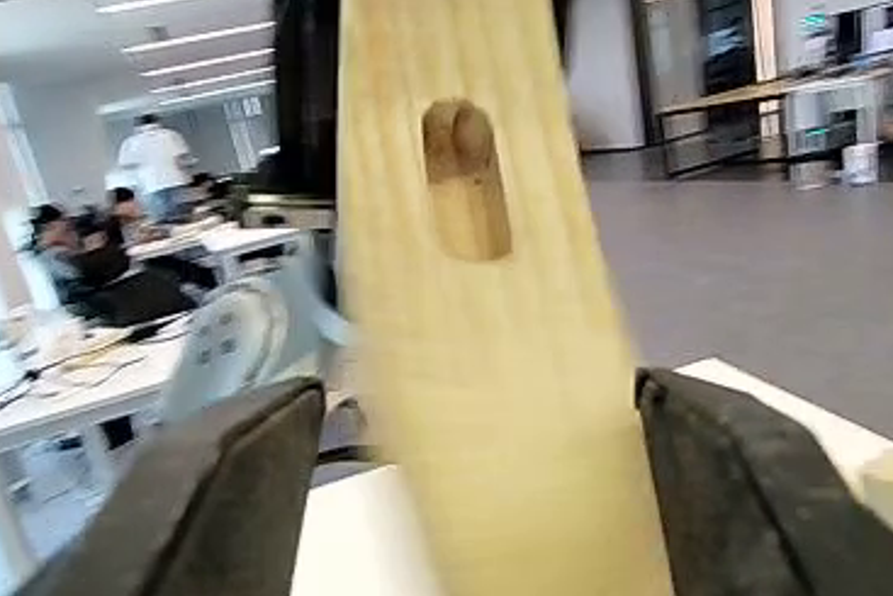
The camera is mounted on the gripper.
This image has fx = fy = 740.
1. Rotate this image 180 degrees: would the oval mortise then appear higher than the thick wooden beam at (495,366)?
no
2. If the image is revealed gradually from the bottom up, which of the oval mortise or the thick wooden beam appears first?
the thick wooden beam
